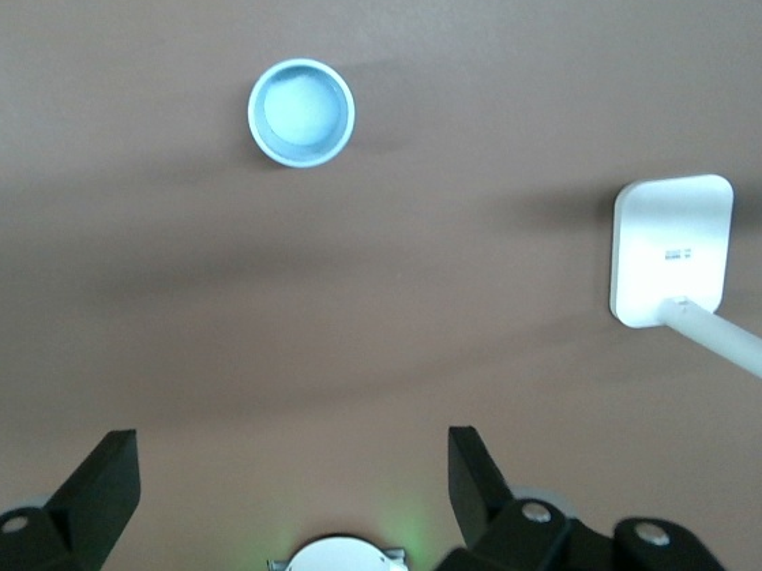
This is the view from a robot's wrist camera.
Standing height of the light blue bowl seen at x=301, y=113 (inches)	3.3
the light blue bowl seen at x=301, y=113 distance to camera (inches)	20.5
